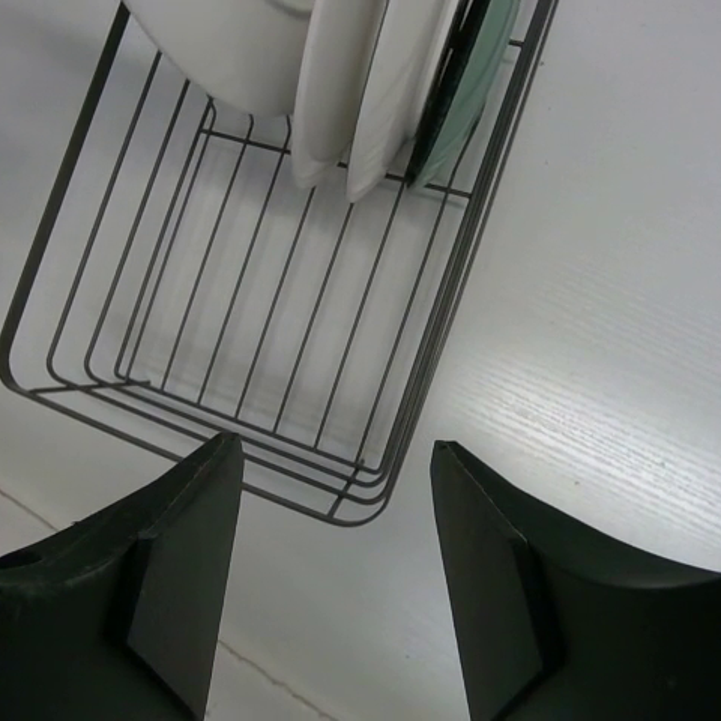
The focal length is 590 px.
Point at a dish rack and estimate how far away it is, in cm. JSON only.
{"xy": [200, 299], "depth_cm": 43.9}
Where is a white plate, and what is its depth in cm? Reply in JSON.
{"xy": [416, 26], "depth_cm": 25.6}
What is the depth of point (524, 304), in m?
0.389
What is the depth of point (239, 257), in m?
0.436
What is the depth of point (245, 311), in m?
0.430
